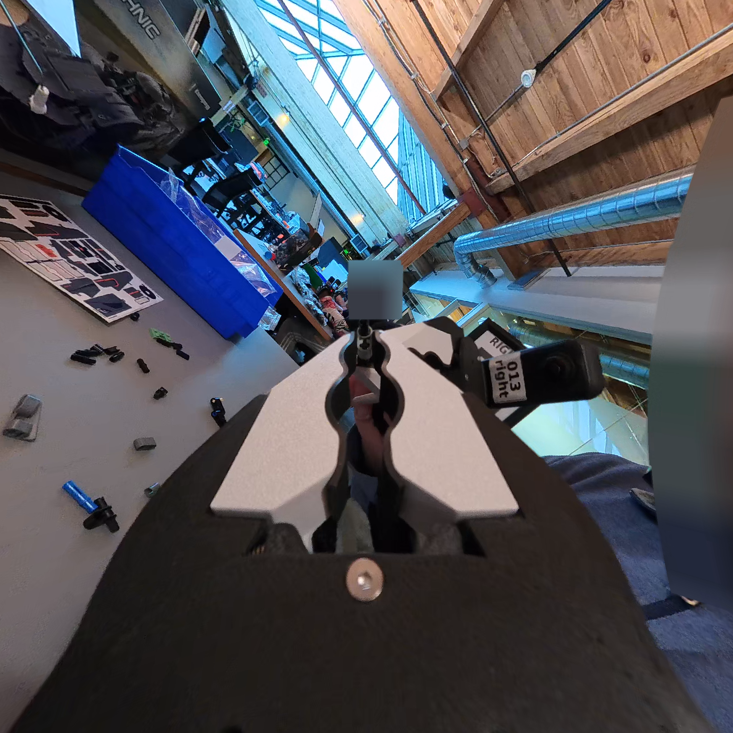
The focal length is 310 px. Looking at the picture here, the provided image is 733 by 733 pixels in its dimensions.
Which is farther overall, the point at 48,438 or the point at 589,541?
the point at 48,438

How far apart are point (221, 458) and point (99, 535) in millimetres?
192

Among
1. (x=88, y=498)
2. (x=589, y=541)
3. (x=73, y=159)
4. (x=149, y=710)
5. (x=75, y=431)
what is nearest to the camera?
(x=149, y=710)

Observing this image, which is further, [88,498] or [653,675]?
[88,498]

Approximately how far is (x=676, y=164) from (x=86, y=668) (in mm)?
3670

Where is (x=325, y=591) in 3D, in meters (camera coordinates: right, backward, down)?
(-0.006, -0.048, 0.035)

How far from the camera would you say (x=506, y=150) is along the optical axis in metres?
3.606

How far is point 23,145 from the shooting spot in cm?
38.9

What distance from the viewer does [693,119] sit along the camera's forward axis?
6.789 ft

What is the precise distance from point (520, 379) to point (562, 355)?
35mm

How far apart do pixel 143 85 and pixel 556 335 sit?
427.7 cm

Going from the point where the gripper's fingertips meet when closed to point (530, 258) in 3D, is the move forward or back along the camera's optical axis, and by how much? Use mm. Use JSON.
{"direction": "forward", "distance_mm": 4135}

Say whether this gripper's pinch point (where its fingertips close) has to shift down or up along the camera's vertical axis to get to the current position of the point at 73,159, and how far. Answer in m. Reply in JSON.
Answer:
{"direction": "up", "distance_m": 0.294}

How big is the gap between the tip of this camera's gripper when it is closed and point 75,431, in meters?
0.228

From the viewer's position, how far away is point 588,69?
236.6 centimetres

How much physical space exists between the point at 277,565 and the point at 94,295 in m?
0.404

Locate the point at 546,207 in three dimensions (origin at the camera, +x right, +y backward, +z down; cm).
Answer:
(217.2, -370.2, -191.0)

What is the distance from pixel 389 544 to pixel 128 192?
1.863 ft

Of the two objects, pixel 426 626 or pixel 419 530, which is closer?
pixel 426 626

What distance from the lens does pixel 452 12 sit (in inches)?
117.59

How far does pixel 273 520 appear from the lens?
0.204 feet

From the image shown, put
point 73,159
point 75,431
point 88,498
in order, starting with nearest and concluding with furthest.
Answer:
point 88,498 → point 75,431 → point 73,159

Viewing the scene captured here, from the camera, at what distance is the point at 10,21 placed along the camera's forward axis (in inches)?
7.56

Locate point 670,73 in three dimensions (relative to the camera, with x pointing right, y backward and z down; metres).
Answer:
(1.826, -1.844, -1.755)

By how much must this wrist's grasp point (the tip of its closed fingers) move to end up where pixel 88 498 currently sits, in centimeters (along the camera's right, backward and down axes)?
(-17.5, -4.2, 9.8)

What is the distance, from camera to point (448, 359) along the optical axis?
0.221 meters

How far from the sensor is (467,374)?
0.238m
